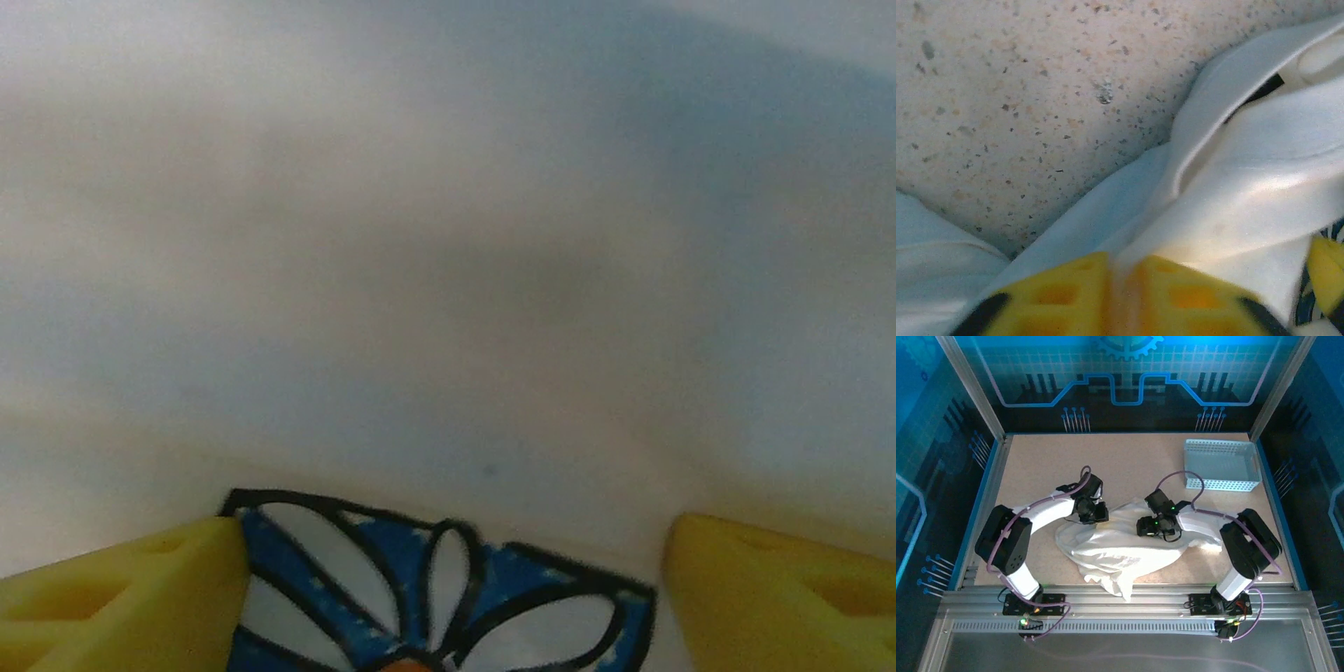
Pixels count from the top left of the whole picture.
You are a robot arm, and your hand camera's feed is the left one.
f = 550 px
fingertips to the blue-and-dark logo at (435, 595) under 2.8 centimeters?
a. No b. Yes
b
